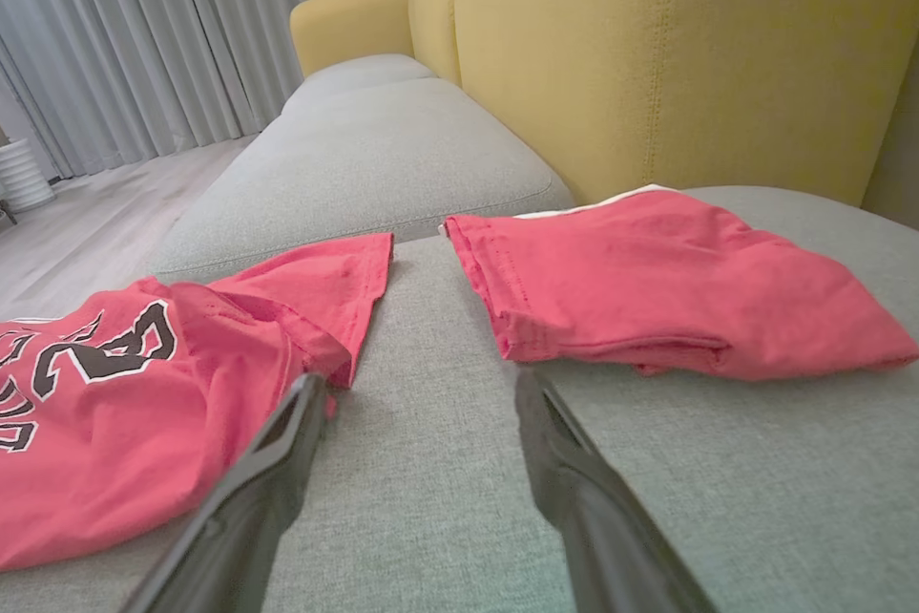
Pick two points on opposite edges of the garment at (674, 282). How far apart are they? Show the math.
True size ≈ 17.6 cm
Edge pixels: (464, 271), (870, 294)
Size in the image = √((870 − 464)² + (294 − 271)²) = 407 px
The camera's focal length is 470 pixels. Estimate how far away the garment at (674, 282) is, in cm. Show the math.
Depth = focal length × true size / size in the image = 470 × 17.6 / 407 = 20.3 cm
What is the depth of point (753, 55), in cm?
43.0
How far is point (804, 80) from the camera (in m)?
0.44
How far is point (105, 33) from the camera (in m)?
2.90
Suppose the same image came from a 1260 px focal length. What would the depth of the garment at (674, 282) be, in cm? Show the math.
Depth = focal length × true size / size in the image = 1260 × 17.6 / 407 = 54.5 cm
